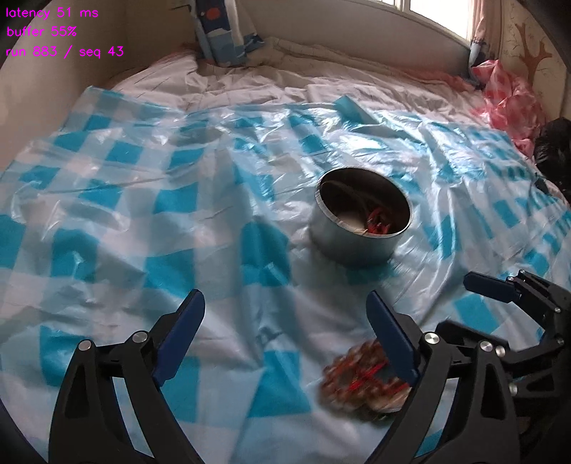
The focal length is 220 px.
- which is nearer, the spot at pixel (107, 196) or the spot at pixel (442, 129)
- the spot at pixel (107, 196)
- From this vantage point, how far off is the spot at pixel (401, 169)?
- 30.4cm
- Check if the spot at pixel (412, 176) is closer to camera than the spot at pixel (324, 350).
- no
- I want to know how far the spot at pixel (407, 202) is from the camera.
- 19.4cm
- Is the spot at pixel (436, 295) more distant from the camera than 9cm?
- yes
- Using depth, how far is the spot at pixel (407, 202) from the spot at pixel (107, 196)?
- 34.6cm
